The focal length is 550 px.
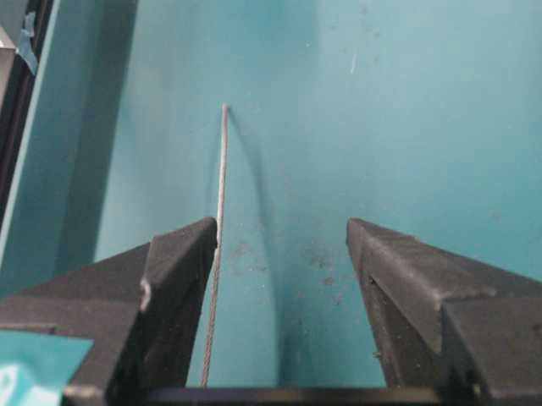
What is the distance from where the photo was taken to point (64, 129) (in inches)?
8.71

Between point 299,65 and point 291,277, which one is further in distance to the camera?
point 299,65

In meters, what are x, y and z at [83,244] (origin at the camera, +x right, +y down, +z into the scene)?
(-0.069, 0.013, 0.206)

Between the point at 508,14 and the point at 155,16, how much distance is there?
0.523ft

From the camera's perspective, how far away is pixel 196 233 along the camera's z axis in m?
0.125

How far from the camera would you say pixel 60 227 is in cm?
20.8

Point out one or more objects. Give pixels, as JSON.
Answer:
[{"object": "wire", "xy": [218, 219]}]

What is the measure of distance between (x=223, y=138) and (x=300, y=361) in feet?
0.301

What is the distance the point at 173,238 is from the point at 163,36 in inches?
5.72

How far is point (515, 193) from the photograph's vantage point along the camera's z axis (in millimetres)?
222

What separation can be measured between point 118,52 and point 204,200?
77 mm

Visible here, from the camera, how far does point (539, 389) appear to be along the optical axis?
67mm

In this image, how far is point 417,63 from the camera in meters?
0.240

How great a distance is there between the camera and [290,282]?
0.678ft

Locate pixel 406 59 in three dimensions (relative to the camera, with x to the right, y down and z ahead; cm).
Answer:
(6.1, -6.6, 24.0)

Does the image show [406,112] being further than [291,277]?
Yes

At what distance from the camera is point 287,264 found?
209 millimetres
